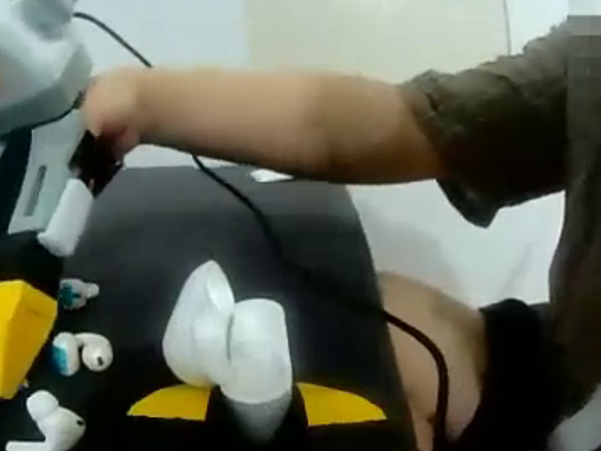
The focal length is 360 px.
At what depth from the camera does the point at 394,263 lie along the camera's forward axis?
78.9 centimetres

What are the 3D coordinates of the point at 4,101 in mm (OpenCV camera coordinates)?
(-130, -56, 111)

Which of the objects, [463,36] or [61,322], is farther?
[463,36]

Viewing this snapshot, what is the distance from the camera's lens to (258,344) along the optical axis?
9.5 cm

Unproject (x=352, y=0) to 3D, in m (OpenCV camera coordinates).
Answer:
(0.120, -0.458, 0.625)

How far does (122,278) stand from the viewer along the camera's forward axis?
21.0 cm

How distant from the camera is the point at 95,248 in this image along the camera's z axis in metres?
0.258

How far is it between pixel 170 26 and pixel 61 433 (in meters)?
0.773

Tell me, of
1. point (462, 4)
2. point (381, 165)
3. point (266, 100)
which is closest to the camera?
point (266, 100)

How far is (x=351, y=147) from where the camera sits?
0.814 ft

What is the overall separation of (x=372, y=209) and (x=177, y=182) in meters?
0.412

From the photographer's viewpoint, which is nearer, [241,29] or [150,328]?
[150,328]

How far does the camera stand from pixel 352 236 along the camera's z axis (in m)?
0.306

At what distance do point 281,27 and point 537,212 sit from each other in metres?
0.740

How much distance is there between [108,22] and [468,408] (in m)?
0.922

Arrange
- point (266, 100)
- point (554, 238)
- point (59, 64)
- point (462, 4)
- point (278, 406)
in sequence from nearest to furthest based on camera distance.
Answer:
point (278, 406)
point (59, 64)
point (266, 100)
point (462, 4)
point (554, 238)

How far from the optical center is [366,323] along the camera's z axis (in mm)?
177

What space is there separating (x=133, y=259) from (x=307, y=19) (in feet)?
2.019

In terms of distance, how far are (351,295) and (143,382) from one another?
0.410ft

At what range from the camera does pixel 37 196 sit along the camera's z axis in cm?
11.8

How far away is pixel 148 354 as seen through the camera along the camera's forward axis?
141 millimetres

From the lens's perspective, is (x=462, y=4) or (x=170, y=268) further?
(x=462, y=4)

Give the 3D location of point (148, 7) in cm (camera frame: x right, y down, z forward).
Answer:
(-31.8, -48.1, 62.3)
